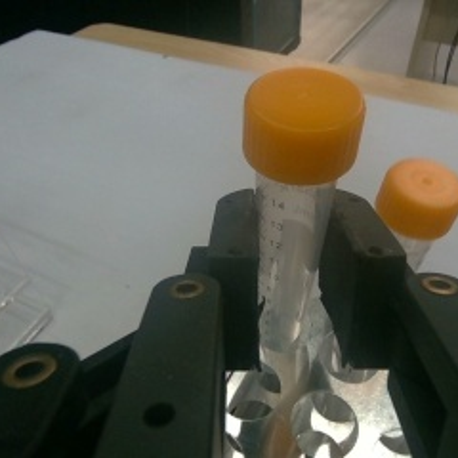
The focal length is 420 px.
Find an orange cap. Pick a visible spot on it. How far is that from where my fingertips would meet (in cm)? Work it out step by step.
Where the fingertips would meet: pixel (291, 260), depth ≈ 11.2 cm
Orange cap: pixel (304, 123), depth ≈ 5.7 cm
Ahead = object depth − fingertip depth = 5.7 − 11.2 = -5.5 cm
Right of the fingertips ≈ -0.3 cm
Down from the fingertips ≈ -2.3 cm
Distance = √(ahead² + right² + down²) = √((-5.5)² + (-0.3)² + (-2.3)²) = 6.0 cm
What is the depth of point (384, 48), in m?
2.258
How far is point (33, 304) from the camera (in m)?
0.227
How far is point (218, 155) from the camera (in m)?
0.332
